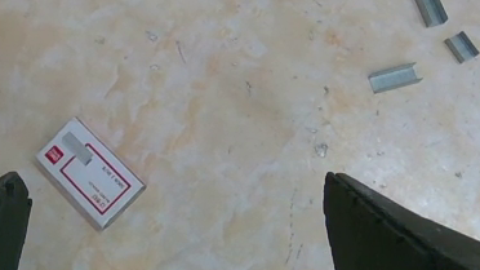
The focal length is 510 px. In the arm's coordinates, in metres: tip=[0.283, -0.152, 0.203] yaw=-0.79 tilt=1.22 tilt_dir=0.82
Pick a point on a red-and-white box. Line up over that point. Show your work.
Red-and-white box: pixel (93, 178)
Spot straight below the gripper: (208, 250)
Error right in the image ≈ -0.073 m
Error up in the image ≈ 0.044 m
Image right, in the arm's axes = (cos(yaw), sin(yaw)) = (cos(-0.79), sin(-0.79)) = (0.704, -0.710)
Image up, in the arm's axes = (-sin(yaw), cos(yaw)) = (0.710, 0.704)
Move = error right × image right + error up × image up = -0.073 × (0.704, -0.710) + 0.044 × (0.710, 0.704) = (-0.020, 0.083) m
Goal = tip + move = (0.283, -0.152) + (-0.020, 0.083) = (0.263, -0.069) m
Length of the move = √((-0.020)² + 0.083²) = 0.085 m
Lined up before moving (within 0.02 m)? 0.085 ≥ 0.02, so no
